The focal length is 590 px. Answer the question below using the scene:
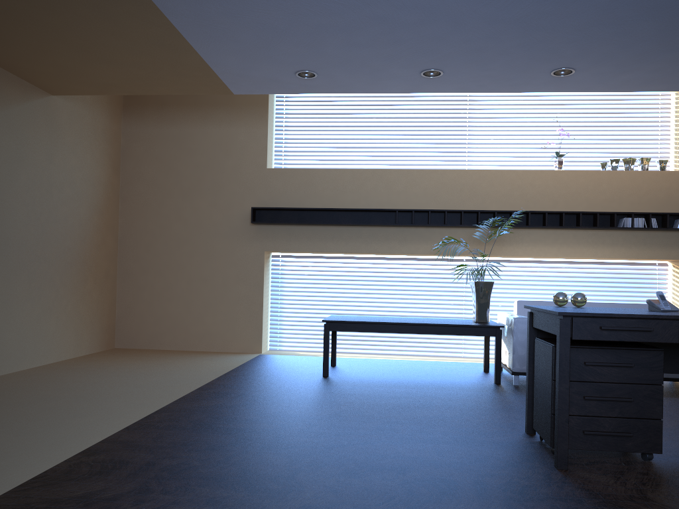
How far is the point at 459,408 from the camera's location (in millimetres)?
4847

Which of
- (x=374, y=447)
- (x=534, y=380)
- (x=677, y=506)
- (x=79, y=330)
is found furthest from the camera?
(x=79, y=330)

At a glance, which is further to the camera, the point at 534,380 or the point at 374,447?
the point at 534,380

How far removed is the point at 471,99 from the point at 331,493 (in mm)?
6603

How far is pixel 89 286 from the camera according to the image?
7504 millimetres

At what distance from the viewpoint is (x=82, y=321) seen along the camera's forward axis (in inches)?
290

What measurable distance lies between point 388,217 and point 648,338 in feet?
15.8

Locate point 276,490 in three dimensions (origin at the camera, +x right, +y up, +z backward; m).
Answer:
(-0.31, -1.08, -2.89)

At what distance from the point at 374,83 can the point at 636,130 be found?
416 centimetres

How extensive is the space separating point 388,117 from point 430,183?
3.89 feet

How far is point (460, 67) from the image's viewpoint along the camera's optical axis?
544 centimetres

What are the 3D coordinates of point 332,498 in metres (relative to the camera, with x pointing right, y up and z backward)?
(-0.03, -1.09, -2.80)

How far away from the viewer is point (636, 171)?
7.58 metres

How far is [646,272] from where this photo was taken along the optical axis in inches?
311

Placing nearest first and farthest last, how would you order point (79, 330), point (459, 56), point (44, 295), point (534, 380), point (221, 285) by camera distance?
point (534, 380) → point (459, 56) → point (44, 295) → point (79, 330) → point (221, 285)

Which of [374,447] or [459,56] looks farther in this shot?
[459,56]

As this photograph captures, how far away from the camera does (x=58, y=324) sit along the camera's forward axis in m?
6.82

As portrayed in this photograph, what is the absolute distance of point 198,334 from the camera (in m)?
8.11

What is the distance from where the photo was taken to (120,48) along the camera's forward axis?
517 centimetres

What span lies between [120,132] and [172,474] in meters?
6.36

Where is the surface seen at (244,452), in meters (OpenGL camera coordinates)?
(-0.56, -1.08, -3.48)

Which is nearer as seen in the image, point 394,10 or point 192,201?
point 394,10

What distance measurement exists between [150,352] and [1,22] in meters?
4.38
